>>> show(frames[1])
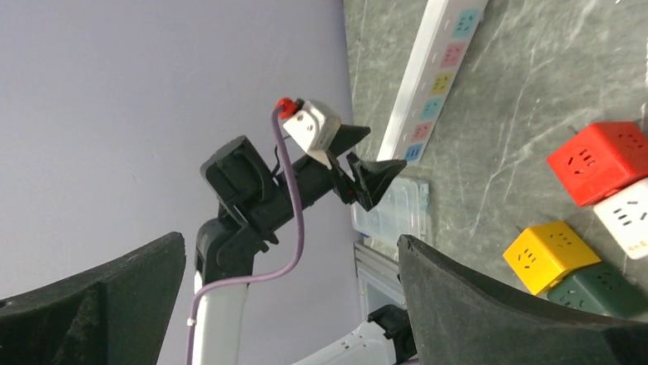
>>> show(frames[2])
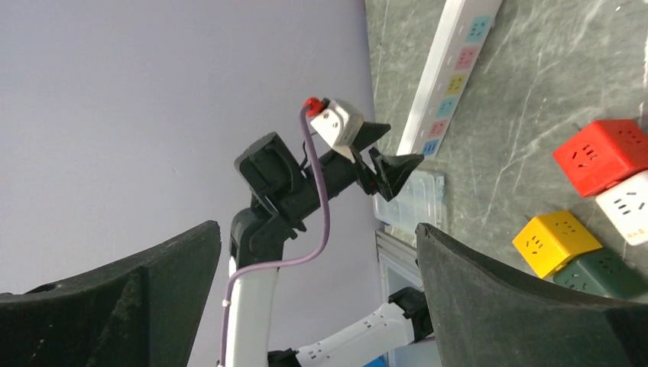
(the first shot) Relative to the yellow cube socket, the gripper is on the left.
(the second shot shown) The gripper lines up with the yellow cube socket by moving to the right.
